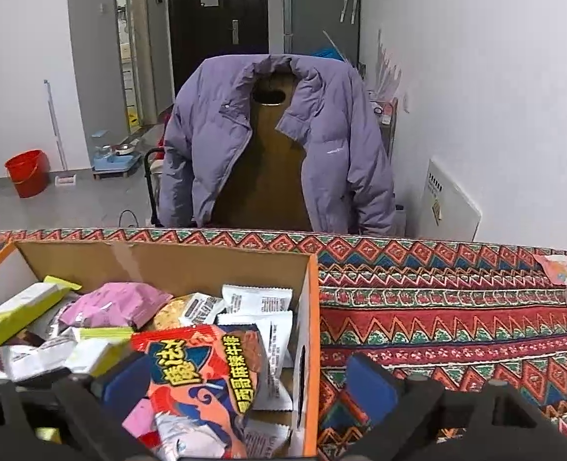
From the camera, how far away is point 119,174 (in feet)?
8.443

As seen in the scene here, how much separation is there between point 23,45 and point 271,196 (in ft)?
7.828

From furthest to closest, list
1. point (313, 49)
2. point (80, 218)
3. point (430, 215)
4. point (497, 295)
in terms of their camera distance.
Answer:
point (313, 49) > point (80, 218) > point (430, 215) > point (497, 295)

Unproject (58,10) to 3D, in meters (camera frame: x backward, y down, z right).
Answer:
(-1.848, -1.579, -1.475)

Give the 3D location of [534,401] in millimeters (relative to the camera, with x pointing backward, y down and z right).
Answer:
(-252, 145, 235)

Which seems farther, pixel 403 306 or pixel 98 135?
pixel 98 135

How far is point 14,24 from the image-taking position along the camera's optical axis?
1.832 m

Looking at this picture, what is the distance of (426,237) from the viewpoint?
4.104 ft

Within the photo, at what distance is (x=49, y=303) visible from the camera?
301 millimetres

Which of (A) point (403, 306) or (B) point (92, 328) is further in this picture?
(A) point (403, 306)

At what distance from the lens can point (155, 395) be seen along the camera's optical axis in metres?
0.201

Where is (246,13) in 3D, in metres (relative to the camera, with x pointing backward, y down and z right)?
(-3.838, -2.611, -0.372)

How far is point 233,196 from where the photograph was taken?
1095mm

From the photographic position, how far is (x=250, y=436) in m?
0.219

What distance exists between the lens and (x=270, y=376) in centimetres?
26.1

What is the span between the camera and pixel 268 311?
0.306 meters

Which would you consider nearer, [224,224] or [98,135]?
[224,224]

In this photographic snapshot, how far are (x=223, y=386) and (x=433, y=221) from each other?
1149mm

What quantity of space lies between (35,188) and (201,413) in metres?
2.839

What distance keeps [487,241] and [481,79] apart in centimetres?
45.3

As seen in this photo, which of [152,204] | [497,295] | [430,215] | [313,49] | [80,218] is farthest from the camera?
[313,49]

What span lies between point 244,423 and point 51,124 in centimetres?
285.2

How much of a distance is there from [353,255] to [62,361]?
1.098ft
